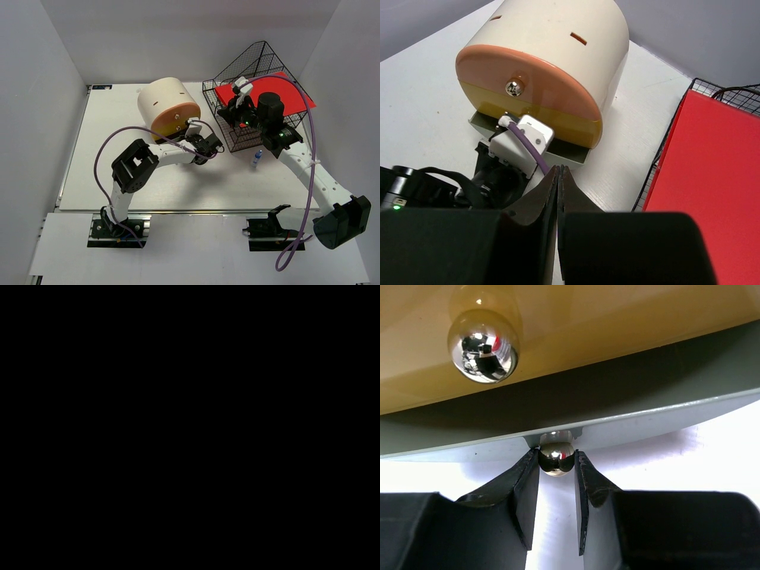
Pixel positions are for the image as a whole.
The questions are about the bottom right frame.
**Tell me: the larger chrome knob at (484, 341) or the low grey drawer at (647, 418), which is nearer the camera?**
larger chrome knob

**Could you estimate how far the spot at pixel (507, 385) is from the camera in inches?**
4.8

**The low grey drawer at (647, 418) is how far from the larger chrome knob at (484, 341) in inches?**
3.1

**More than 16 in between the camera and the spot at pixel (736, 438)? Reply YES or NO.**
NO

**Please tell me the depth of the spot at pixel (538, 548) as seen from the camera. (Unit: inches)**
7.5

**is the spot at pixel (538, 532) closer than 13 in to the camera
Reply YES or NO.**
YES

